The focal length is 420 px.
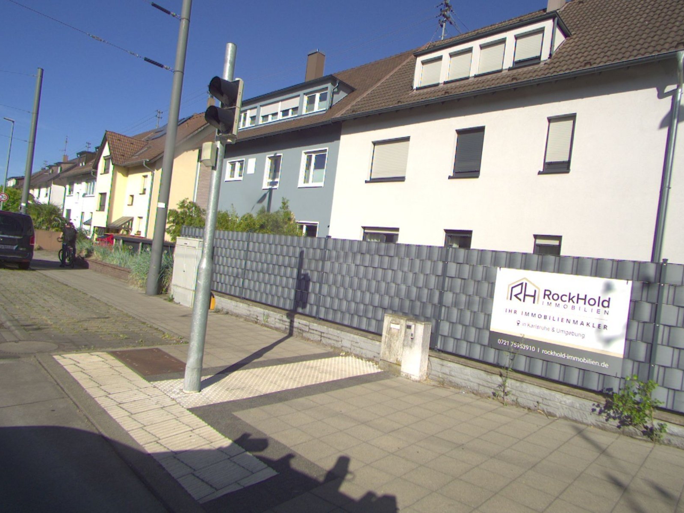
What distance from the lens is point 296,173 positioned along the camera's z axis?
1812 cm

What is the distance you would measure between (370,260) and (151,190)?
25695mm

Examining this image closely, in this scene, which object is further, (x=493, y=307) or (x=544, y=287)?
(x=493, y=307)

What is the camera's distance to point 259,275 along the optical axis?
29.6 ft

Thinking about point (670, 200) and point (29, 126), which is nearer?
point (670, 200)

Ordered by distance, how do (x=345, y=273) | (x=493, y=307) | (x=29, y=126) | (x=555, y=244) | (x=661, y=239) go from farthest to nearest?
(x=29, y=126) > (x=555, y=244) > (x=661, y=239) > (x=345, y=273) > (x=493, y=307)

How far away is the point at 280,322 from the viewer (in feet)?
27.1

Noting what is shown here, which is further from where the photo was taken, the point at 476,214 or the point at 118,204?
the point at 118,204

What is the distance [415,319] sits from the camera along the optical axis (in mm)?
6163

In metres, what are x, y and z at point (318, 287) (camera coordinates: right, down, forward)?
(-0.42, 0.54, 7.71)

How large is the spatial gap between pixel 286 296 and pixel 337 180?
8.51m

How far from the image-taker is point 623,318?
4.37 m

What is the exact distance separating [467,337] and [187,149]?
73.8 ft

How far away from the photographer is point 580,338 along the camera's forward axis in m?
4.64

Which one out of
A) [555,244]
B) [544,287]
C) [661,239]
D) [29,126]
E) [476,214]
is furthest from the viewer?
[29,126]

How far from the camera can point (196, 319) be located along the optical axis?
28.9ft

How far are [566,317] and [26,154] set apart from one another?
29.5m

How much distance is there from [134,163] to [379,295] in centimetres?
2770

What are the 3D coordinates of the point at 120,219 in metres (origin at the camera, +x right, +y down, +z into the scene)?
(-16.31, -2.61, 32.08)

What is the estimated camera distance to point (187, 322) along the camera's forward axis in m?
8.41

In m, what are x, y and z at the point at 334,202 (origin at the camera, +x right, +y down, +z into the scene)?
(-0.25, -1.94, 15.98)

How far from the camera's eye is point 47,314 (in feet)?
26.3

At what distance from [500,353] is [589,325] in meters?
1.11
